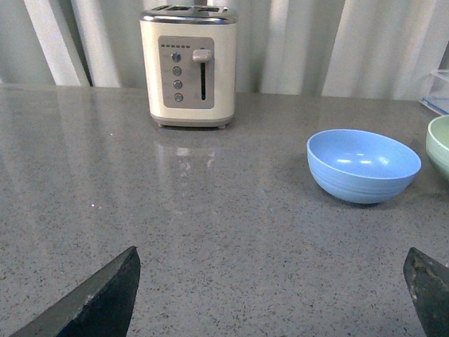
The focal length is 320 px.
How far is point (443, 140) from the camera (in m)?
0.447
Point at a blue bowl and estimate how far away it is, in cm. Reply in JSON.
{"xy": [361, 166], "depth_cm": 43.5}
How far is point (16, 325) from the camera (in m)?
0.236
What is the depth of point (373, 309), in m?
0.260
